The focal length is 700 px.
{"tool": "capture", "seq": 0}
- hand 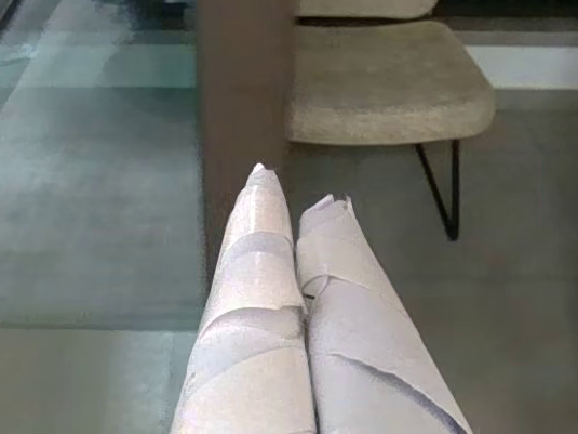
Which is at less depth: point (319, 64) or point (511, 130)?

Point (319, 64).

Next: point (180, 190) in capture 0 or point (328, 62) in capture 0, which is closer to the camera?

Point (180, 190) in capture 0.

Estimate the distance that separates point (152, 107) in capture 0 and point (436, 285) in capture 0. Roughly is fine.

1.2 metres.

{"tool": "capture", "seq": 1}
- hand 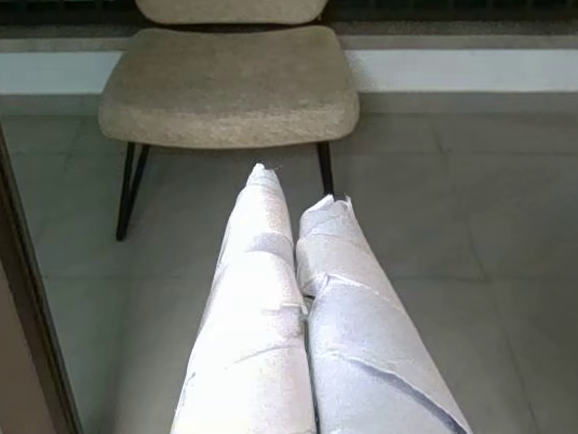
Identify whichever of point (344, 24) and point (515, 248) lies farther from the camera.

Point (344, 24).

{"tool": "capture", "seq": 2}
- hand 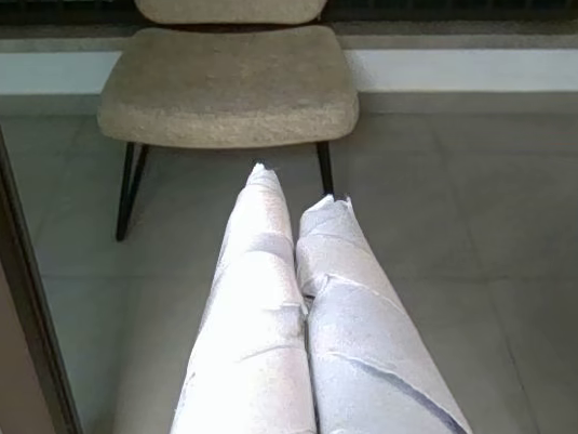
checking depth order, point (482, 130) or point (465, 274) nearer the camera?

Point (465, 274).

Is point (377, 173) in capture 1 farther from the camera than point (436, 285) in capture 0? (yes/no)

Yes.

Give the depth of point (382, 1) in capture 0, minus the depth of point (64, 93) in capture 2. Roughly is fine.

-0.3 metres.

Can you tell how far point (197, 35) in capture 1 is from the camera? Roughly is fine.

1.9 metres.

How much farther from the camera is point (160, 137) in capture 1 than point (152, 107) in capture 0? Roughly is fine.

1.0 metres.

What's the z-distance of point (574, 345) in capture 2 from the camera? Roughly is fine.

1.6 metres.

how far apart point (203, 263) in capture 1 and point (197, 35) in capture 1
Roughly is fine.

0.6 metres.

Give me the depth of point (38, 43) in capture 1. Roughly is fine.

2.2 metres.

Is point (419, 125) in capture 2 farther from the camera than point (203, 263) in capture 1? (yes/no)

Yes.

